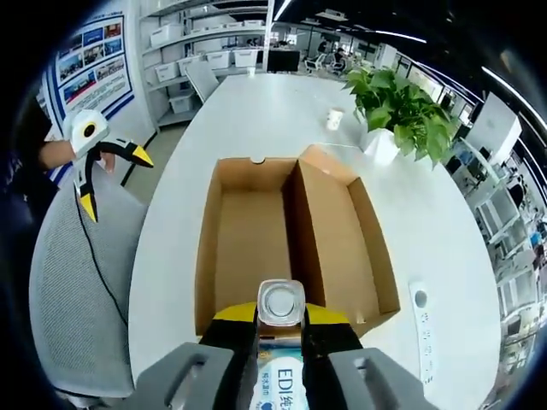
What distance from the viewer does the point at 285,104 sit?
68.7 cm

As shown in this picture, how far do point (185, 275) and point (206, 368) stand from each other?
0.279 metres

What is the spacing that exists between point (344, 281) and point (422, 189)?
509mm

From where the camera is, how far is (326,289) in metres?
0.203

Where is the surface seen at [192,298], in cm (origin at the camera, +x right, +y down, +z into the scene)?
(-14.9, 12.9, 25.7)

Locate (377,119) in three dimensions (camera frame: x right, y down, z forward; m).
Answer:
(0.224, -0.241, 0.332)

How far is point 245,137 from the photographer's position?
504 mm

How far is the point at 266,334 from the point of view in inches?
6.96

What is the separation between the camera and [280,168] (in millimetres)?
342

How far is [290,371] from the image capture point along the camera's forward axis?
0.165 meters

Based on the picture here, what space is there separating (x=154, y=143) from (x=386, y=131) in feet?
7.857

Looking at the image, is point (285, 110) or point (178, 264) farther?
point (285, 110)

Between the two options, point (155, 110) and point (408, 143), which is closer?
point (408, 143)

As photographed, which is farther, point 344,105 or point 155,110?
point 155,110

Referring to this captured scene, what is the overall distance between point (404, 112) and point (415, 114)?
0.106 ft

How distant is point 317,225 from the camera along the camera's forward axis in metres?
0.255

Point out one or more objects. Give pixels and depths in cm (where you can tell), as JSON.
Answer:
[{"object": "small carton-like bottle", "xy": [280, 342]}, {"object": "open brown cardboard shoe box", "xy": [295, 243], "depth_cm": 32.1}]

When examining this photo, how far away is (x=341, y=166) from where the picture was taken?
35.8 cm
